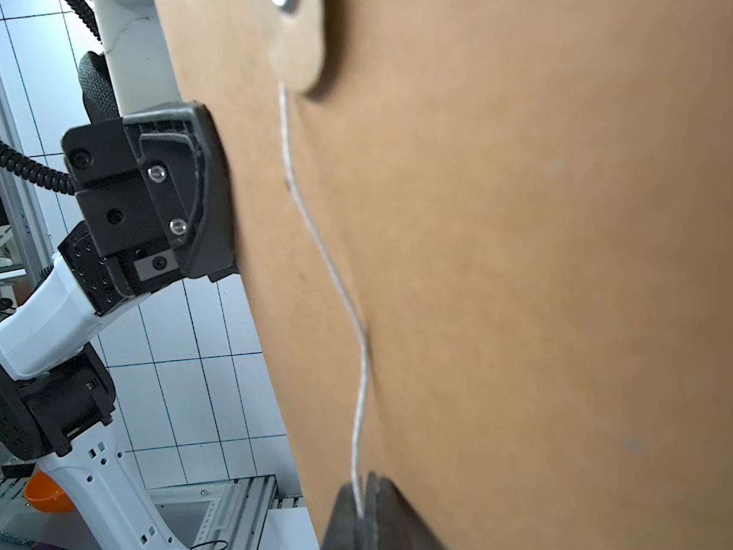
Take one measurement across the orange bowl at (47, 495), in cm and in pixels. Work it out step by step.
Physical size ≈ 8.4 cm
Opposite edges: (29, 479), (61, 512)
Apparent size = sqrt((61 - 29)^2 + (512 - 479)^2) = 46 px
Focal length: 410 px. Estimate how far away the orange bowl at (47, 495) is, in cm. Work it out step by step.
Distance from the camera = focal length * physical size / apparent size = 410 * 8.4 / 46 = 74.9 cm
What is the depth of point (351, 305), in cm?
8.2
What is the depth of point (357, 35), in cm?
5.1
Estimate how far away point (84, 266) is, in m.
0.28
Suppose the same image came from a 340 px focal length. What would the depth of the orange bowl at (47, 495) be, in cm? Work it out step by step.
Distance from the camera = focal length * physical size / apparent size = 340 * 8.4 / 46 = 62.1 cm
